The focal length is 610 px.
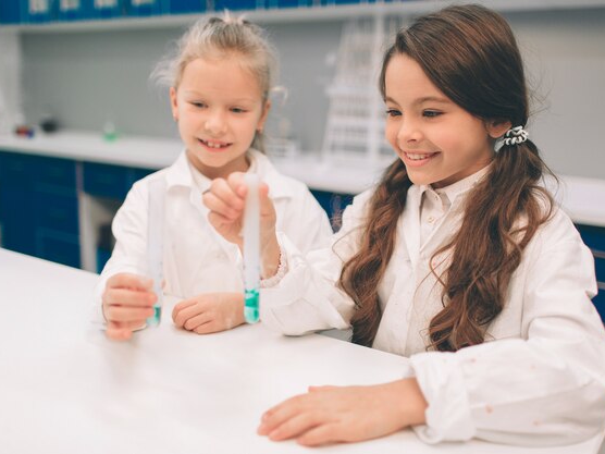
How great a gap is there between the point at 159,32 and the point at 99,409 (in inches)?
128

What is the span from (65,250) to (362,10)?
81.9 inches

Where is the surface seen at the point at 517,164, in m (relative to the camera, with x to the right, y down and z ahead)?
(0.38, -0.11, 1.08)

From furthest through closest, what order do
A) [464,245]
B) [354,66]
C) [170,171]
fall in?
[354,66] → [170,171] → [464,245]

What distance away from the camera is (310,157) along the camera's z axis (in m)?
3.12

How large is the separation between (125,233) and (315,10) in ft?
6.04

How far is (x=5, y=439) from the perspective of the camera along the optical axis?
2.37 ft

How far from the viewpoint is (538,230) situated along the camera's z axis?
99 centimetres

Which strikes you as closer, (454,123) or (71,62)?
(454,123)

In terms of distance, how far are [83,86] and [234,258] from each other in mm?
3198

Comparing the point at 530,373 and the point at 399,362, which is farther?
the point at 399,362

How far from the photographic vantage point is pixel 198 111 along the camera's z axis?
1376mm

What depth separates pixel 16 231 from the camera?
364 cm

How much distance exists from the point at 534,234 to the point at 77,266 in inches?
114

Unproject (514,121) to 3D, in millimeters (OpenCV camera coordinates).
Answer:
(379, -189, 1081)

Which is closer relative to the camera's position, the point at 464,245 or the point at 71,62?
the point at 464,245

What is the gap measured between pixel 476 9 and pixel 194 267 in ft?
2.81

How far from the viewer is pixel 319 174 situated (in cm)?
255

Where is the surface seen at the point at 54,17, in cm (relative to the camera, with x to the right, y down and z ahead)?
(-149, -126, 367)

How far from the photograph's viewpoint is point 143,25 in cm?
363

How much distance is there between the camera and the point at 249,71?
1.41 metres

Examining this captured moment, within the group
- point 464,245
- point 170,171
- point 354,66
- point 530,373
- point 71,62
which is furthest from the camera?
point 71,62

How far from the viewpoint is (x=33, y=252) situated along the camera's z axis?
3604 millimetres
